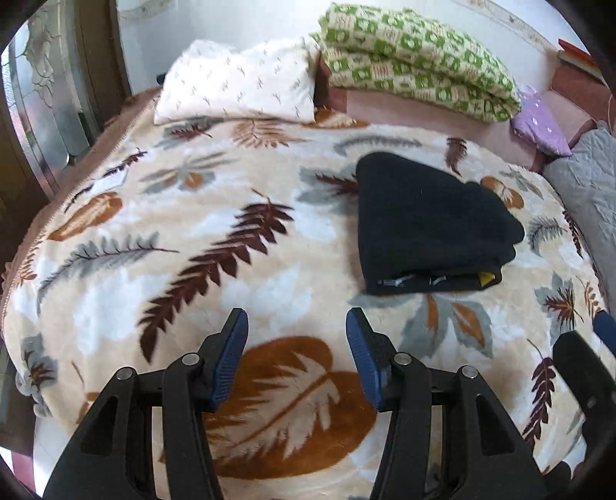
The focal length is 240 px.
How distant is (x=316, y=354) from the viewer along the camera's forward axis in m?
0.168

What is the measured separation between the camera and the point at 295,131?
439 millimetres

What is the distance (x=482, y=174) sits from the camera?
37.1cm

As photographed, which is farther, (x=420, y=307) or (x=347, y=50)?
(x=347, y=50)

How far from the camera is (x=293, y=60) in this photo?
1.363 ft

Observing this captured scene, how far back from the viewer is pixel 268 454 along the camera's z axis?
116mm

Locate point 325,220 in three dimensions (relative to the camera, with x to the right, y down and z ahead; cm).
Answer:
(3.3, -3.5, 26.6)

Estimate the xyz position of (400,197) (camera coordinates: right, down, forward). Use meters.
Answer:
(0.102, -0.053, 0.210)

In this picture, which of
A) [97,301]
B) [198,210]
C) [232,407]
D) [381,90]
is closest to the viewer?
[232,407]

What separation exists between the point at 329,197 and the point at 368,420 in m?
0.251

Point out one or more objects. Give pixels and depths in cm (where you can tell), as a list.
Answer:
- leaf-patterned blanket (231, 239): 24.3 cm
- grey quilted cushion (588, 180)
- folded green-patterned blanket (416, 58)
- black pants (431, 223): 19.4 cm
- white pillow (239, 82): 40.4 cm
- purple cushion (539, 124)

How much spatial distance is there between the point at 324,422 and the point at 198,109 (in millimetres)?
579

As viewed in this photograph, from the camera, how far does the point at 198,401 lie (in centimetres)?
6.1

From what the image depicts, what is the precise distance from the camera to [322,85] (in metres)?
0.484

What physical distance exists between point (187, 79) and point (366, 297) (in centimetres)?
59.6

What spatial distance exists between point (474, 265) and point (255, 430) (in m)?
0.231

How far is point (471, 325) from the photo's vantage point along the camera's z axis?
0.179 meters

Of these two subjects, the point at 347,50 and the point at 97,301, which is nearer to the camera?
the point at 97,301
